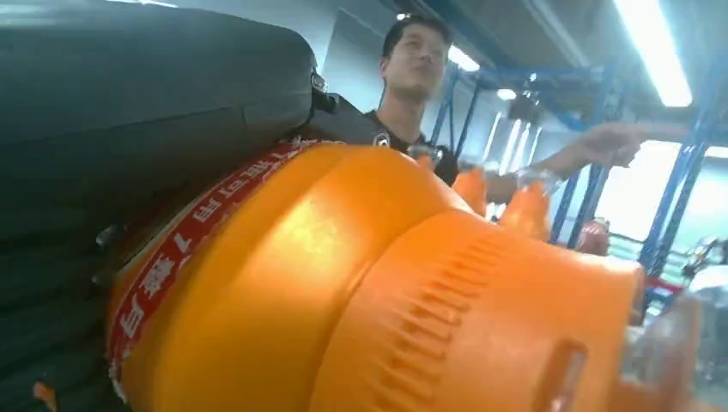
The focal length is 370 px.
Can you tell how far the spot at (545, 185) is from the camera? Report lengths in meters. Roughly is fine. That's 0.55 meters.
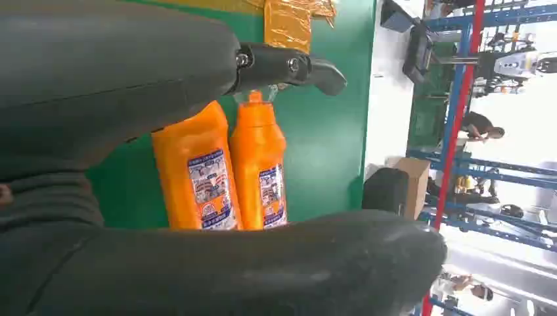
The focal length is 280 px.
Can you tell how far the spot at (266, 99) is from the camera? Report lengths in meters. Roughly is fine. That's 0.40 meters.
